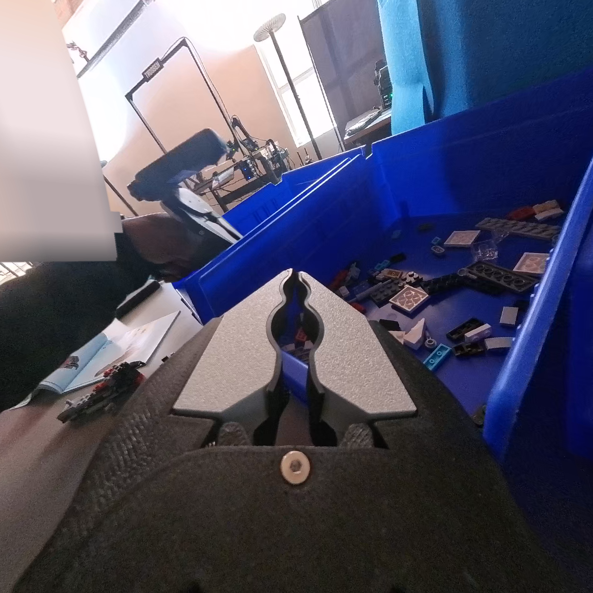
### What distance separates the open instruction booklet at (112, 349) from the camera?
0.469 m.

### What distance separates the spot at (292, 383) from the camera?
0.153 m.

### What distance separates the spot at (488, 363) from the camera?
0.154 m.

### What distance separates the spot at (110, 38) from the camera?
2.976 m.

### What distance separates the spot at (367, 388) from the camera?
0.071 m.

